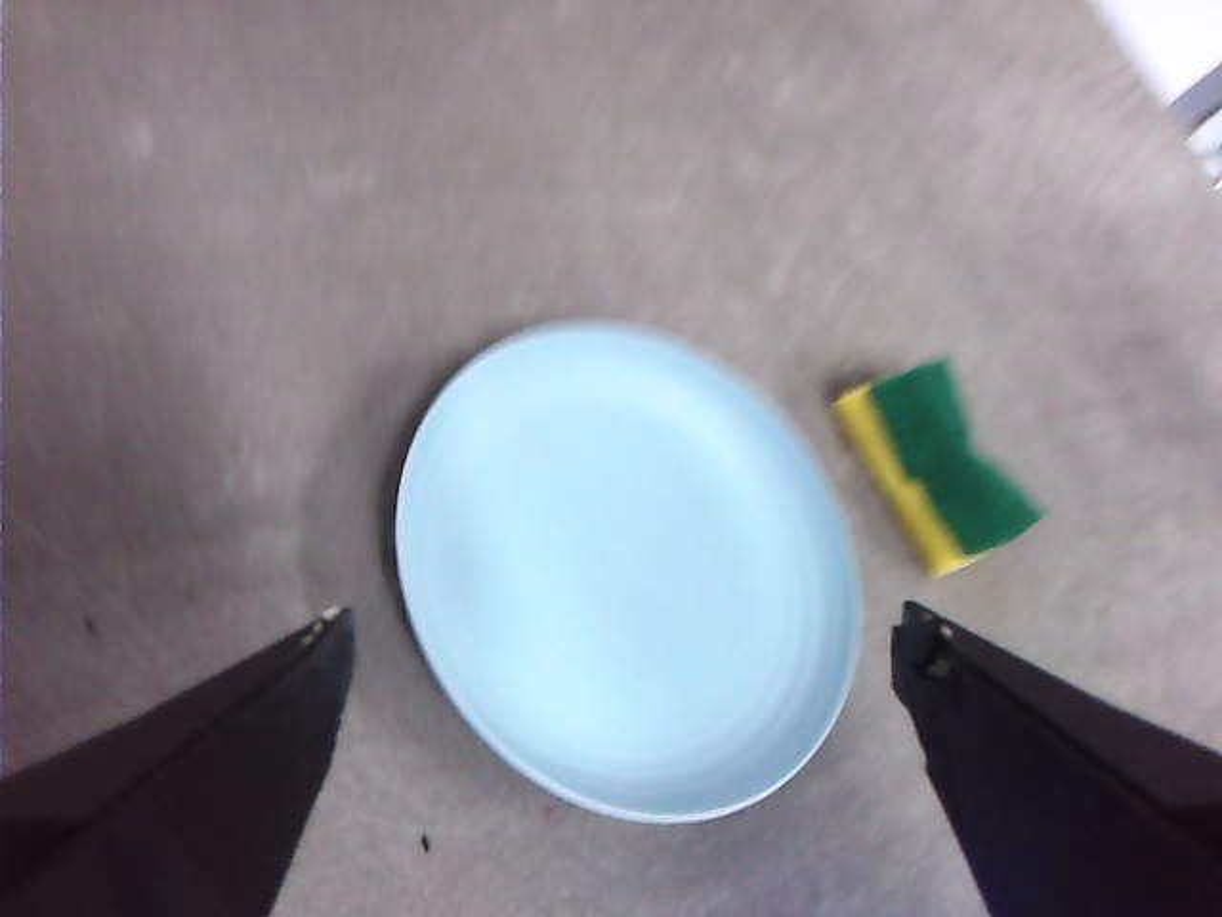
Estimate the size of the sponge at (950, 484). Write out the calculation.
True size ≈ 9.7 cm
Edges: (887, 379), (989, 549)
Apparent size = √((989 - 887)² + (549 - 379)²) = 198 px
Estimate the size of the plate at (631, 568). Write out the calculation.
True size ≈ 20.2 cm
Edges: (483, 354), (773, 788)
Apparent size = √((773 - 483)² + (788 - 354)²) = 522 px
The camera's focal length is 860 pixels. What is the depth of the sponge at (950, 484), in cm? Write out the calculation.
Depth = focal length · true size / apparent size = 860 · 9.7 / 198 = 42.1 cm
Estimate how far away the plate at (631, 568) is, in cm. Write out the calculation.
Depth = focal length · true size / apparent size = 860 · 20.2 / 522 = 33.3 cm
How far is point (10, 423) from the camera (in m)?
0.281
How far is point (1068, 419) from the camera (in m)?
0.559
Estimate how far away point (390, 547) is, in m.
0.320
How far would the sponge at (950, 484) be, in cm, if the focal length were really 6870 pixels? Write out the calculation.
Depth = focal length · true size / apparent size = 6870 · 9.7 / 198 = 336.6 cm
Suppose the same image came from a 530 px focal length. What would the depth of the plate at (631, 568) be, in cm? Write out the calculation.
Depth = focal length · true size / apparent size = 530 · 20.2 / 522 = 20.5 cm
